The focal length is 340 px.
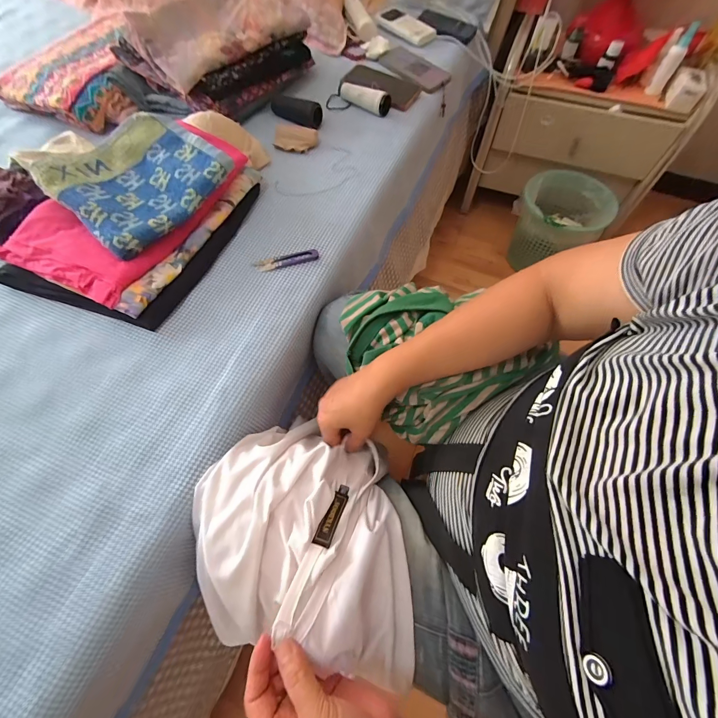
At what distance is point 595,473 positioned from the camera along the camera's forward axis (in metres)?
0.209

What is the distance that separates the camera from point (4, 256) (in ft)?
1.486

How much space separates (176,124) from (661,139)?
1139 mm

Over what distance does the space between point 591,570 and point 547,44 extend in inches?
50.84

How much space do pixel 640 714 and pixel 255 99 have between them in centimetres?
90.1

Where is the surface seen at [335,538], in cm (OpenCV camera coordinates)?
(-2.3, 17.8, 33.2)

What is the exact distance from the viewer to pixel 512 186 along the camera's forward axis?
1.125 metres

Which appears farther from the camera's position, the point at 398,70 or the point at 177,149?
the point at 398,70

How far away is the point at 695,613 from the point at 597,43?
1307 millimetres

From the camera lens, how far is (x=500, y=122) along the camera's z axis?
97.4 centimetres

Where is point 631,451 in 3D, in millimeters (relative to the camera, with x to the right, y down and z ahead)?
(163, 56, 201)

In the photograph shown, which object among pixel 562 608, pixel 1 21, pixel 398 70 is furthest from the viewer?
pixel 1 21

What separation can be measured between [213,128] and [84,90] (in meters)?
0.280

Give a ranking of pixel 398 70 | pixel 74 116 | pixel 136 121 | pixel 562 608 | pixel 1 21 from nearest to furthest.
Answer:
pixel 562 608 < pixel 136 121 < pixel 74 116 < pixel 398 70 < pixel 1 21

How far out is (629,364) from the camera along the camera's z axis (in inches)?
8.69

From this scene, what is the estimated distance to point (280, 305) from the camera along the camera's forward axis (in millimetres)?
522

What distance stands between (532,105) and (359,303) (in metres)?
0.892

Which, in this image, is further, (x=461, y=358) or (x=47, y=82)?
(x=47, y=82)

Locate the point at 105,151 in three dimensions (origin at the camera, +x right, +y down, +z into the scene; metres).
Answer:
(-0.372, -0.304, 0.492)

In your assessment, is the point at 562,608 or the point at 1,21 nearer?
the point at 562,608

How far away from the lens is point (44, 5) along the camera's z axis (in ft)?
2.836

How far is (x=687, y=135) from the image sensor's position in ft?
2.804

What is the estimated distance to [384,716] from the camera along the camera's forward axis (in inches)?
10.15
